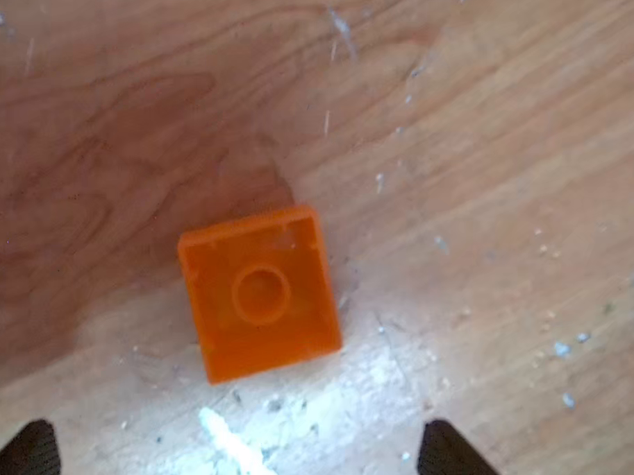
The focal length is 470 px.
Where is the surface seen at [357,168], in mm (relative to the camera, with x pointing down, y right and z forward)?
(-17, 9, 119)

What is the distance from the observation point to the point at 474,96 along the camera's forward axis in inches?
4.86

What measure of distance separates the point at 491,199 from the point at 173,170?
81mm

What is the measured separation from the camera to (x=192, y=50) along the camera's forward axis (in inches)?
4.06

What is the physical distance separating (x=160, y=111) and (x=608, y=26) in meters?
0.115

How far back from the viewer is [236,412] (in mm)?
124

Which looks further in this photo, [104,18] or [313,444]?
[313,444]

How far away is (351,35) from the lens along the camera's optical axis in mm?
112

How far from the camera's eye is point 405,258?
0.127 m

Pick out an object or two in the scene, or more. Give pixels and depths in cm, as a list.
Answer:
- small orange square lego brick (260, 293): 10.6 cm

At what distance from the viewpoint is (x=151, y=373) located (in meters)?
0.116

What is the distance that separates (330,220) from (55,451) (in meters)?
0.079

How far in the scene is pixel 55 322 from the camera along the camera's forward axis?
0.108 metres

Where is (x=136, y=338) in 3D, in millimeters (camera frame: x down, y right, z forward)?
(23, -45, 113)

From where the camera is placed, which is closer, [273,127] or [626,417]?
[273,127]

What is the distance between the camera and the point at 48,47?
9.5 cm

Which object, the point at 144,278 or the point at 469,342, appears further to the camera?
the point at 469,342

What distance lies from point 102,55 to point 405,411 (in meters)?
0.115
